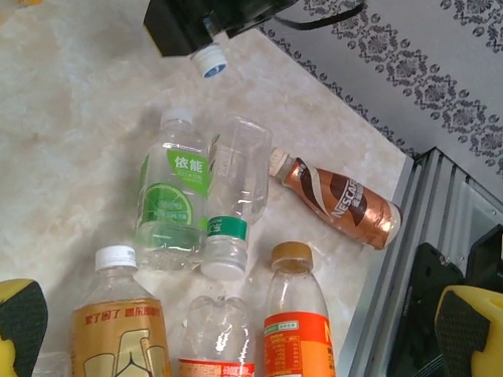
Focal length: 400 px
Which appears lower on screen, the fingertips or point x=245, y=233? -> the fingertips
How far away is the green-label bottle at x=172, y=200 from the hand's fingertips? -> about 24.3 centimeters
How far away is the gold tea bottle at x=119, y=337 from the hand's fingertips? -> about 19.3 centimeters
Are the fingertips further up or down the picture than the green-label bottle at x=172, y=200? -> down
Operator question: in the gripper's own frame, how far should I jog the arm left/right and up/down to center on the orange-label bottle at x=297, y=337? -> 4.6 centimeters right, 19.7 centimeters down
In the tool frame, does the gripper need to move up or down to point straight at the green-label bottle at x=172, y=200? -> down
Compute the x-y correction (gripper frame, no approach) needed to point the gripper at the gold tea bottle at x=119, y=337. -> 7.8 centimeters left, 14.2 centimeters down
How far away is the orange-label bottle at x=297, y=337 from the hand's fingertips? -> about 25.3 centimeters
